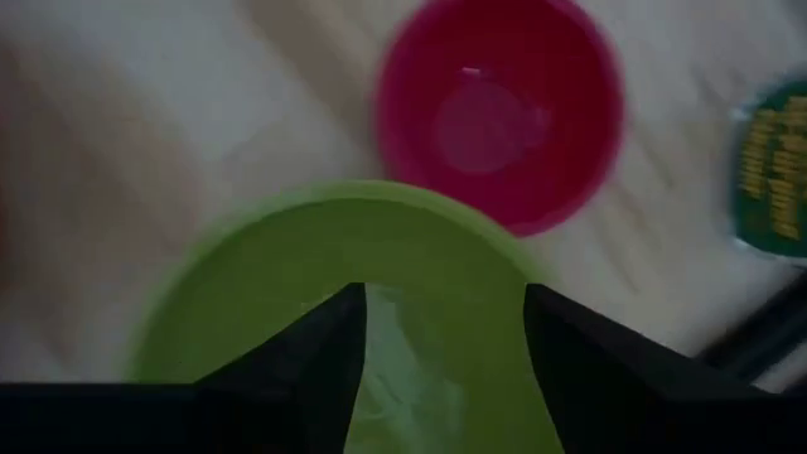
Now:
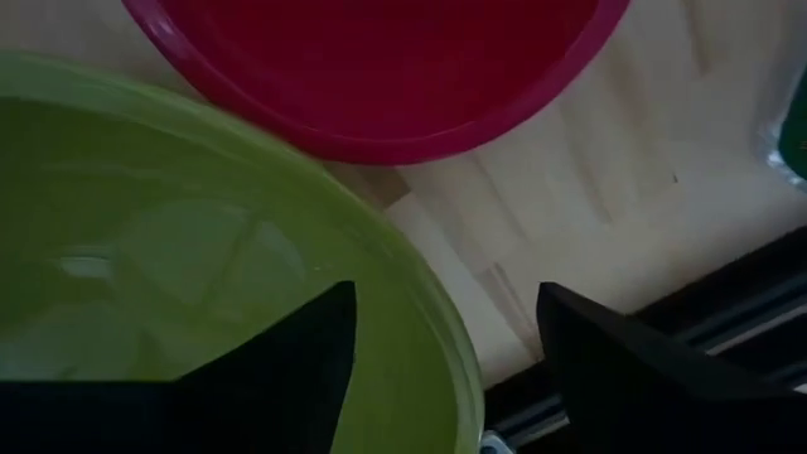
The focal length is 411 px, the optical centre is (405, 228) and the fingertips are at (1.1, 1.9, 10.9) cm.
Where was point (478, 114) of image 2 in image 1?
[560, 204]
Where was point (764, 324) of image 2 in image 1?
[778, 364]
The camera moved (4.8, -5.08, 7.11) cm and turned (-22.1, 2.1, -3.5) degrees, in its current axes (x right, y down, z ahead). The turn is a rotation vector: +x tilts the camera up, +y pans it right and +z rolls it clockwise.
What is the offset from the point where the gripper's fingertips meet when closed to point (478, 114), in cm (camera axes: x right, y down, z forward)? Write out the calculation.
Match in image 1: (560, 204)
Lens distortion: small
With the camera's turn undone = (560, 204) rotated by (22.1, -2.1, 3.5) degrees = (564, 45)
Disparity in x = 564 − 478 = 86 px
Pixels from centre = 564 − 405 = 159 px
Depth = (focal length × move right − pixels from centre × move ahead) / disparity = (411 × 4.8 − 159 × 7.11) / 86 = (1972.8 − 1130.49) / 86 = 842.31 / 86 = 9.8 cm
Right of the camera = (x − centre x) × depth / focal length = (478 − 405) × 9.8 / 411 = 1.7 cm
Down from the camera = (y − centre y) × depth / focal length = (114 − 228) × 9.8 / 411 = -2.7 cm
Offset = (right, down, depth) − fingertips = (1.7, -2.7, 9.8) − (1.1, 1.9, 10.9) = (0.6, -4.6, -1.1) cm
Between the fingers? no
